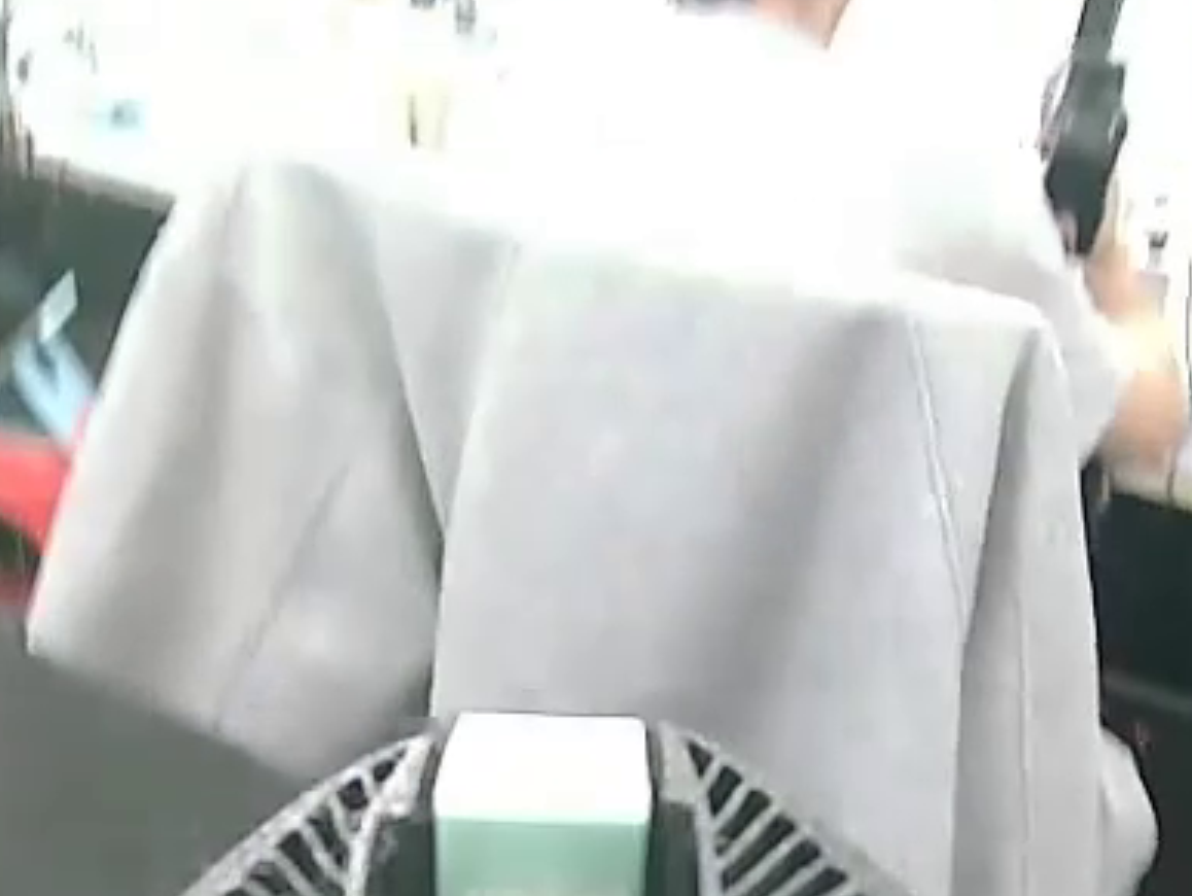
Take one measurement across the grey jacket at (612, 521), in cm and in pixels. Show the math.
Actual size: about 60.4 cm
Endpoints: (121, 341), (1098, 700)
Size in pixels = sqrt((1098 - 121)^2 + (700 - 341)^2) = 1041 px
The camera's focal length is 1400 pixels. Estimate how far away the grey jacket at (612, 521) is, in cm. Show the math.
Distance from the camera = focal length * actual size / size in pixels = 1400 * 60.4 / 1041 = 81.2 cm
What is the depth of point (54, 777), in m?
0.519
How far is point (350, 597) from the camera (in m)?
0.856
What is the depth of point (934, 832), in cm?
71.5
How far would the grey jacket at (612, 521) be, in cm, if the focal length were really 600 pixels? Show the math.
Distance from the camera = focal length * actual size / size in pixels = 600 * 60.4 / 1041 = 34.8 cm
